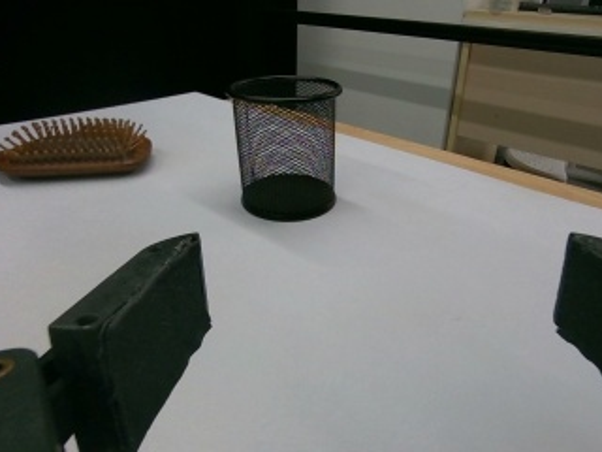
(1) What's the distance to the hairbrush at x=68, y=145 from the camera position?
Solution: The hairbrush at x=68, y=145 has a depth from the camera of 396 millimeters.
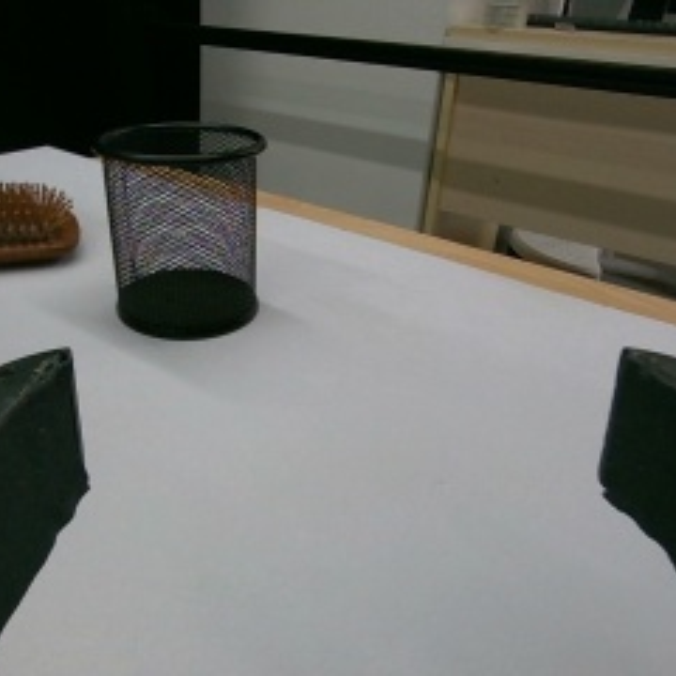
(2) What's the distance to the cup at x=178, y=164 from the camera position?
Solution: The cup at x=178, y=164 has a depth from the camera of 286 millimeters.
